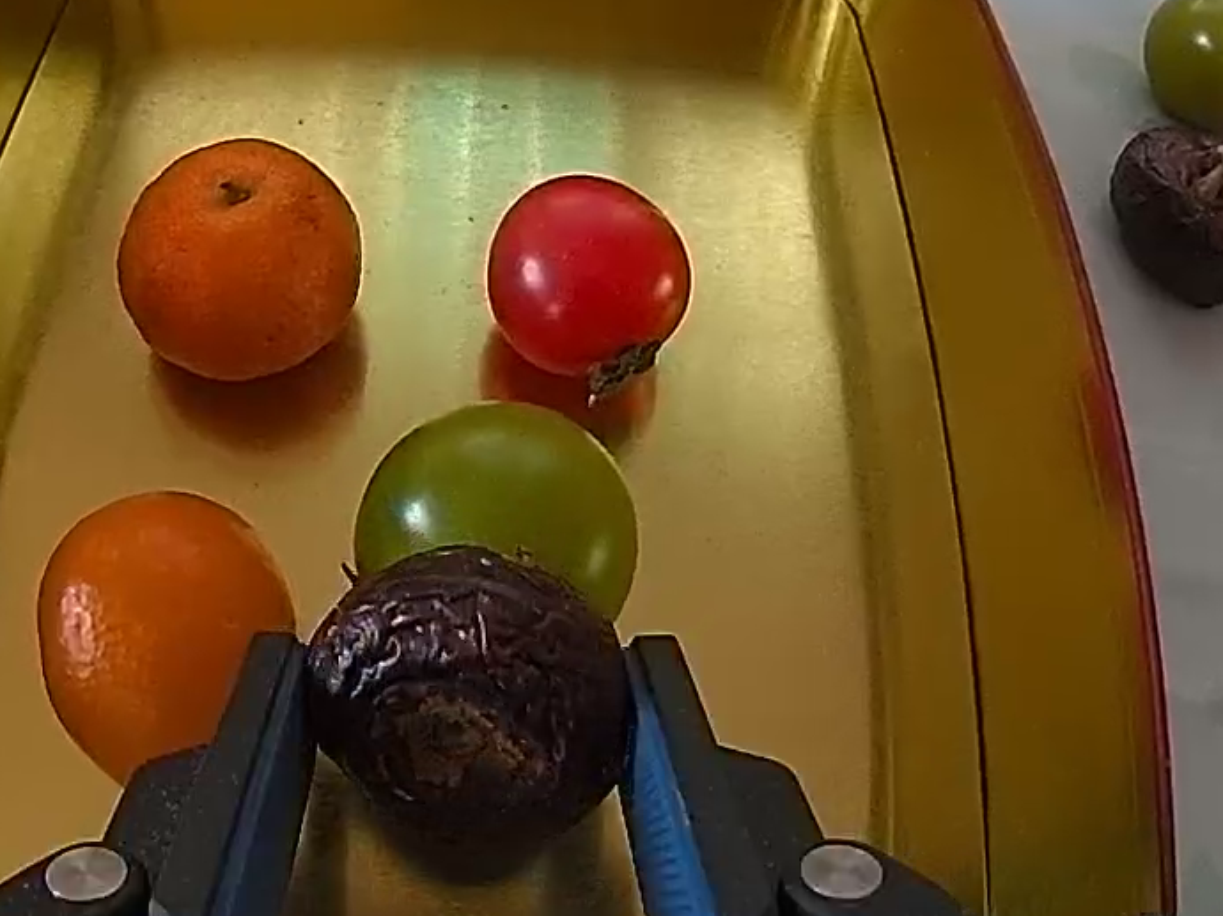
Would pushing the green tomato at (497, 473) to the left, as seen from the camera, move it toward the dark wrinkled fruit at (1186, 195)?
No
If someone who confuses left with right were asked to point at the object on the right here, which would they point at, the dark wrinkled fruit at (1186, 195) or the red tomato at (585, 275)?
The red tomato
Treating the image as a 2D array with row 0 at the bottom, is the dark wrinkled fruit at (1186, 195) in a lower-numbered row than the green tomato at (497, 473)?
No
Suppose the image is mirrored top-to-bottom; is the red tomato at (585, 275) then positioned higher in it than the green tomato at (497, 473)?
No
